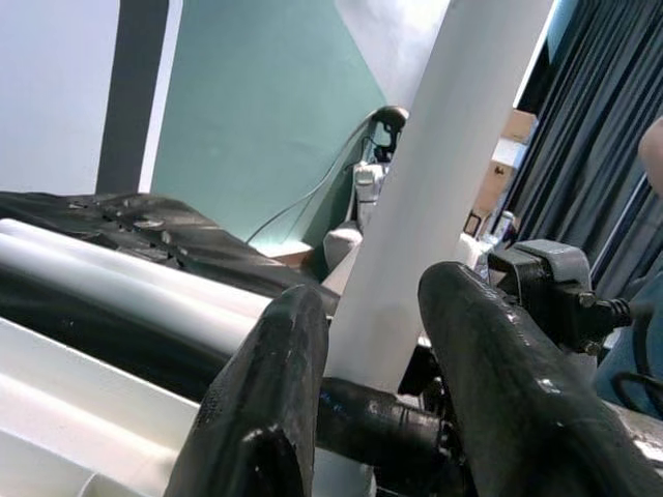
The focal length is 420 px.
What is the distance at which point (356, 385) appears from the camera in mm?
149

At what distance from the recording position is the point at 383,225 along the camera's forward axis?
15.2 centimetres

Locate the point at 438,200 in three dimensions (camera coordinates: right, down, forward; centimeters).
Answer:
(3.6, -1.7, 14.6)

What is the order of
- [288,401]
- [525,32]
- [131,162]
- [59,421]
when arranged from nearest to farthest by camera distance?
1. [288,401]
2. [525,32]
3. [59,421]
4. [131,162]

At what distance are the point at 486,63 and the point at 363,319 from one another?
96mm

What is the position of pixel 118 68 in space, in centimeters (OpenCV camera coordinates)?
(-40.3, -33.4, 77.9)

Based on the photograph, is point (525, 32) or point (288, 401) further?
point (525, 32)

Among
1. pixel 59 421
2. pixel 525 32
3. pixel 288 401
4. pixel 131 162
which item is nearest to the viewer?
pixel 288 401

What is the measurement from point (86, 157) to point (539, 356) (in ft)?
2.98

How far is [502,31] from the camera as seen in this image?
135mm

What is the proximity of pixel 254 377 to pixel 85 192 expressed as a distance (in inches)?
35.33

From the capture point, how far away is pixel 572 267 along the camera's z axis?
0.18m

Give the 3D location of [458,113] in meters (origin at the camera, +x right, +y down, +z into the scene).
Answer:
(0.042, -0.045, 0.141)

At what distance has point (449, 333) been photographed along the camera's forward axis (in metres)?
0.08

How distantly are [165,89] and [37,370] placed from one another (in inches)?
29.64

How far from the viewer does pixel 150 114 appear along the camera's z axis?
848mm

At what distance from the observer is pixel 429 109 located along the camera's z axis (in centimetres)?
14.4

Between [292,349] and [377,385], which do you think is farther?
[377,385]

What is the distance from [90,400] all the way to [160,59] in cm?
77.9

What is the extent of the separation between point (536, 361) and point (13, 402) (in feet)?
0.86

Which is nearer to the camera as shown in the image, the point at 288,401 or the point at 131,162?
the point at 288,401

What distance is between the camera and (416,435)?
0.465 feet

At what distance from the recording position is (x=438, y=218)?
0.485 feet
